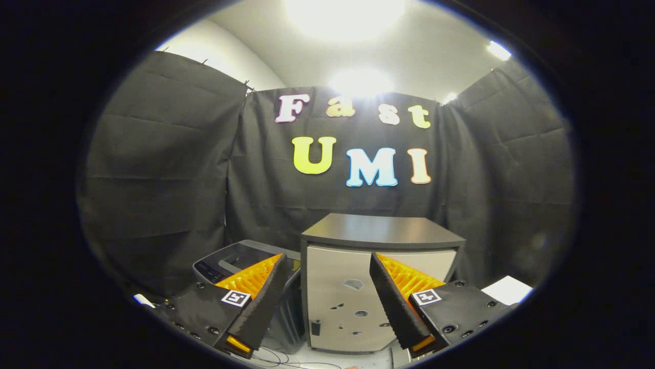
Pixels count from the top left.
The washing machine near x=241, y=264 appears at a camera distance of 0.502m.
From the viewpoint of this photo, the point at x=291, y=207 is 1.009m away.
The real-world distance between the washing machine near x=241, y=264 and the point at x=306, y=226 is approximately 0.535m.
Between the point at x=466, y=141 and the point at x=299, y=102, the one that comes first in depth is the point at x=466, y=141.
The distance separating the point at x=193, y=175 and the point at x=291, y=207 is roughly 0.689m.
The point at x=193, y=175 appears at a camera distance of 0.766m.
The point at x=461, y=126 and the point at x=356, y=144 are 0.797m apart.
The depth of the point at x=356, y=144 is 1.034m.
